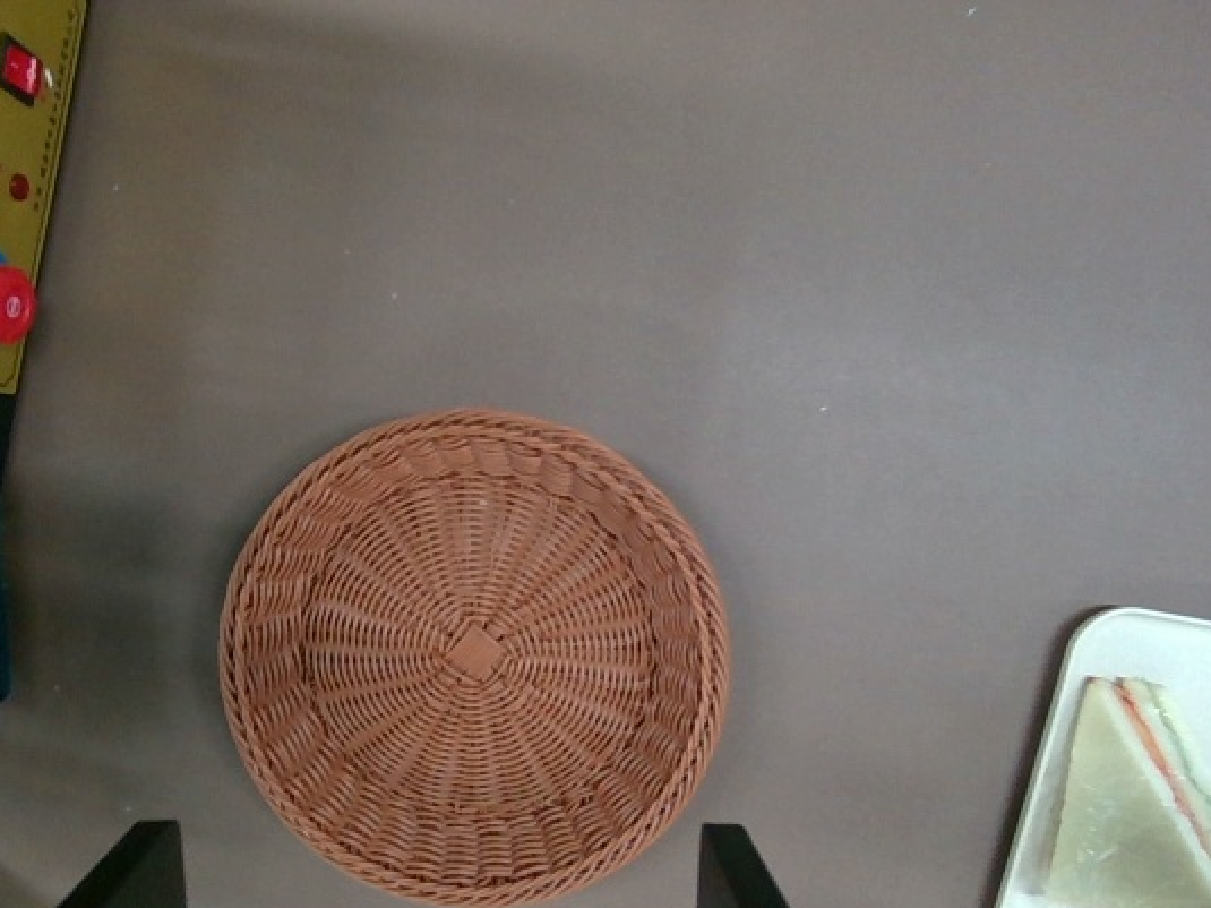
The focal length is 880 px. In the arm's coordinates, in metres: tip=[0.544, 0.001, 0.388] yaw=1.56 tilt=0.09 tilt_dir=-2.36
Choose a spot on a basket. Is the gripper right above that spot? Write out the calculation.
Basket: at (474, 639)
Where the gripper would land: (528, 576)
Error right in the image ≈ -0.035 m
Error up in the image ≈ -0.040 m
Image right, in the arm's axes = (cos(yaw), sin(yaw)) = (cos(1.56), sin(1.56)) = (0.011, 1.000)
Image up, in the arm's axes = (-sin(yaw), cos(yaw)) = (-1.000, 0.011)
Move = error right * image right + error up * image up = -0.035 * (0.011, 1.000) + (-0.040) * (-1.000, 0.011) = (0.040, -0.035) m
New position = tip + move = (0.544, 0.001) + (0.040, -0.035) = (0.584, -0.034) m
Length of the move = sqrt(0.040^2 + (-0.035)^2) = 0.053 m
Lined up (within 0.02 m)? 0.053 >= 0.02, so no
